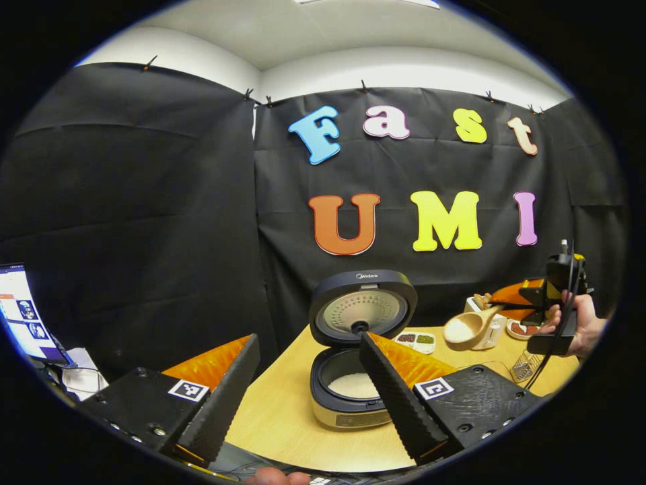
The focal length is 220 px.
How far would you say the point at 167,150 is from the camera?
1.811 ft

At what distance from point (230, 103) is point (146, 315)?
1.093 meters

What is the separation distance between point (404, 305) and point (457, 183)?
77.0 cm

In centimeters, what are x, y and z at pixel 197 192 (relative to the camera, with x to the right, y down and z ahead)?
(-47.0, -21.3, 69.0)

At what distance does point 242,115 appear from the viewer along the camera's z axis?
851 millimetres

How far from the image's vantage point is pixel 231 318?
0.798 metres

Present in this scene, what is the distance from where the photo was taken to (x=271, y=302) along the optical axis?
3.298 ft

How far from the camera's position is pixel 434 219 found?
0.852 m

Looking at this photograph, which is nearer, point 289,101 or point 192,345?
point 192,345

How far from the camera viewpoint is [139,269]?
490 millimetres

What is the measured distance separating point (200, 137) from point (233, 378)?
36.55 inches

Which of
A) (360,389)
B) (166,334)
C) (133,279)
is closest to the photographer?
(360,389)

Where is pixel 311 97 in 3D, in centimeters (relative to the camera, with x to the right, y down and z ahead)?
(-5.4, -87.6, 89.6)

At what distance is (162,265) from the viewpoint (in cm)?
56.6

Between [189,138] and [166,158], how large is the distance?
0.145 m

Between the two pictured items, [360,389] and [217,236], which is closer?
[360,389]

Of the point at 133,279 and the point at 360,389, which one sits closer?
the point at 360,389

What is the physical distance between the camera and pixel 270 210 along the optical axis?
96.4cm

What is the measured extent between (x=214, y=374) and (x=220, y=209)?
826mm

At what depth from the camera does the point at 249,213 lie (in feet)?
3.044

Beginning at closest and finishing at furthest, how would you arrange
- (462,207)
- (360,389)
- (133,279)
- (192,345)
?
(360,389), (133,279), (192,345), (462,207)

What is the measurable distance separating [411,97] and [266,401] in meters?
1.505

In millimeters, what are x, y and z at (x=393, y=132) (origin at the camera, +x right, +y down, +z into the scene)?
(334, -586, 849)
